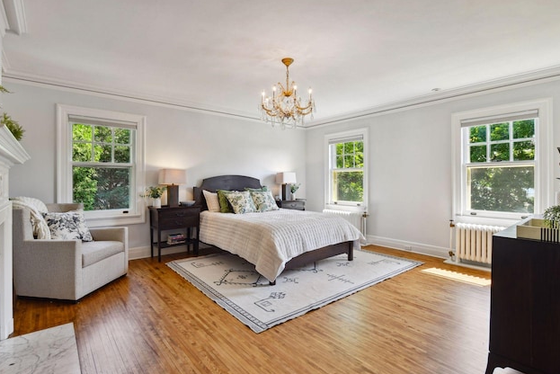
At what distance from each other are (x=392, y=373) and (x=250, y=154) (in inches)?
175

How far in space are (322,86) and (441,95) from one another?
185 cm

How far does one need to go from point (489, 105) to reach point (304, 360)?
161 inches

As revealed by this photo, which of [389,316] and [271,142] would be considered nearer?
[389,316]

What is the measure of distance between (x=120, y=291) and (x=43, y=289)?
0.67 m

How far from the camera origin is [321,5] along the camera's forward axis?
2.20 m

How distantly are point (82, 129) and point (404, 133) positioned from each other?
16.1 feet

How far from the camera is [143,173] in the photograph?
4.46m

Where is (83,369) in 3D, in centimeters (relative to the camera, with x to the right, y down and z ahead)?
(-124, 115, 185)

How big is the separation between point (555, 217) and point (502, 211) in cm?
279

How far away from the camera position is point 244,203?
4.71 m

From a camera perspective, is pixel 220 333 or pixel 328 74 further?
pixel 328 74

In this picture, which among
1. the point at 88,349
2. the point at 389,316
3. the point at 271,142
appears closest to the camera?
the point at 88,349

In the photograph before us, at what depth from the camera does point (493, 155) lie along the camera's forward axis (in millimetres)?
4065

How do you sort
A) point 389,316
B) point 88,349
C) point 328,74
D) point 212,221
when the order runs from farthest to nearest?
point 212,221 → point 328,74 → point 389,316 → point 88,349

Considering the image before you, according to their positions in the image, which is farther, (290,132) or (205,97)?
(290,132)

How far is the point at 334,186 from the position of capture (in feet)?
20.3

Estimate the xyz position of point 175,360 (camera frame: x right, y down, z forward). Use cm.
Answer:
(-69, 115, 194)

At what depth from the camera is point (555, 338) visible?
153cm

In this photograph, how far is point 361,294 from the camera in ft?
10.2

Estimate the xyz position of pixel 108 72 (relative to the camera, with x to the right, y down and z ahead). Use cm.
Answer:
(-211, -141, 359)

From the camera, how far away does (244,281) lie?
3411mm

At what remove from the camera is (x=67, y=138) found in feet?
12.8
